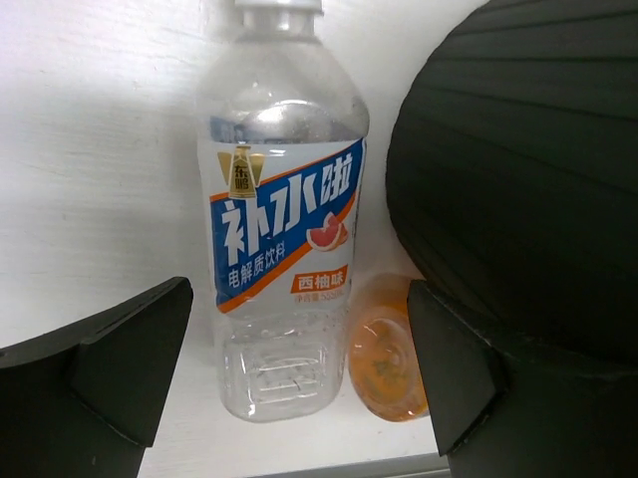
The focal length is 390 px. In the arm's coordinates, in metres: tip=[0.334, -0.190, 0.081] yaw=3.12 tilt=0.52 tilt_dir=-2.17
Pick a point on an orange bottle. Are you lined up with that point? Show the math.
Orange bottle: at (382, 356)
Spot straight below the gripper: (294, 281)
Gap right in the picture ≈ 0.056 m
Gap up in the picture ≈ -0.075 m
Picture right, in the arm's axes = (cos(yaw), sin(yaw)) = (cos(3.12), sin(3.12)) = (-1.000, 0.022)
Picture up, in the arm's axes = (-sin(yaw), cos(yaw)) = (-0.022, -1.000)
Move = gap right × picture right + gap up × picture up = 0.056 × (-1.000, 0.022) + (-0.075) × (-0.022, -1.000) = (-0.054, 0.076) m
Goal = tip + move = (0.334, -0.190) + (-0.054, 0.076) = (0.280, -0.114) m
Length of the move = √((-0.054)² + 0.076²) = 0.093 m
Lined up (within 0.02 m)? 0.093 ≥ 0.02, so no
